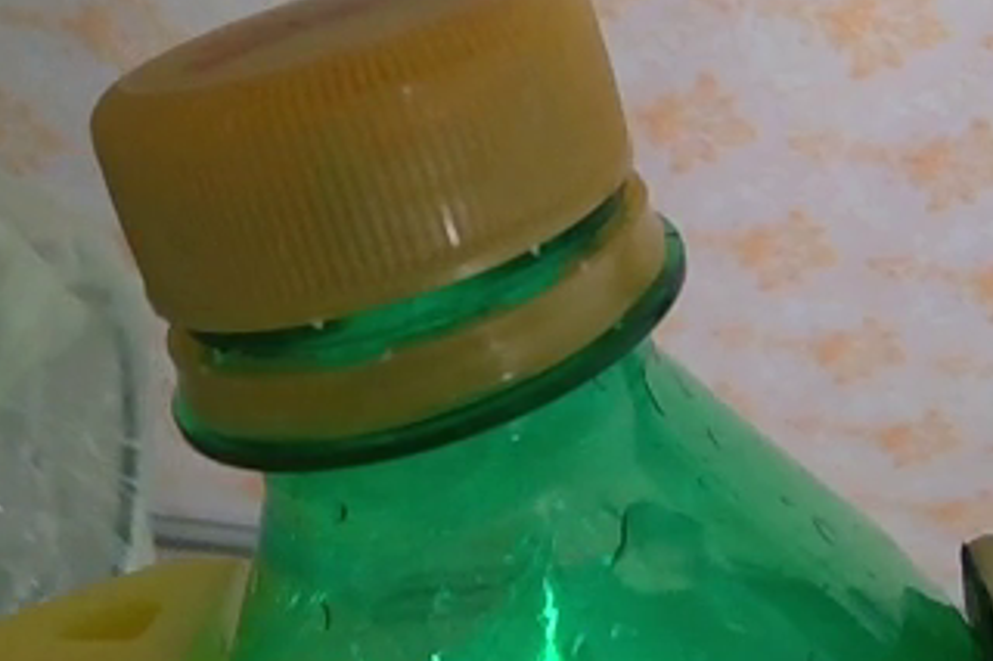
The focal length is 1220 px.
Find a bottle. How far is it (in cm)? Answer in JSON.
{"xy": [569, 650], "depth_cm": 7.3}
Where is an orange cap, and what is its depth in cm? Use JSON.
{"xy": [370, 141], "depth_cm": 7.0}
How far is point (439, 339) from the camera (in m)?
0.075
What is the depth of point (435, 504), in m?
0.077
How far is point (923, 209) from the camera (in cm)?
57.4
